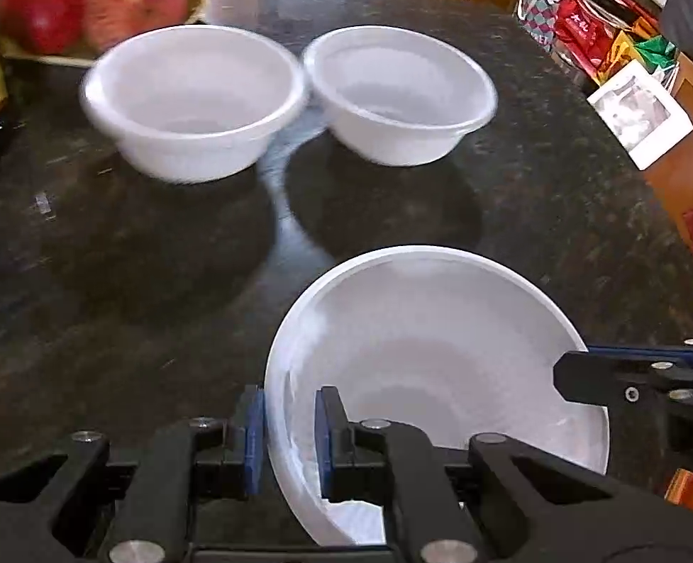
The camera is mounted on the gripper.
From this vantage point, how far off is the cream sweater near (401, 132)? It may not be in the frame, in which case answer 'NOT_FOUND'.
NOT_FOUND

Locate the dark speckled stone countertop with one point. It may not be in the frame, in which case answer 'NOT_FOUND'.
(538, 210)

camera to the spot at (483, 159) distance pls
About 38.4 centimetres

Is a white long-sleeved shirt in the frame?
Nope

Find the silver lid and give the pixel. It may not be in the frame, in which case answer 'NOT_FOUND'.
NOT_FOUND

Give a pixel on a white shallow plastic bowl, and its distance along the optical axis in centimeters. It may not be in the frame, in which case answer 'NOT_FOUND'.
(432, 352), 20.9 centimetres

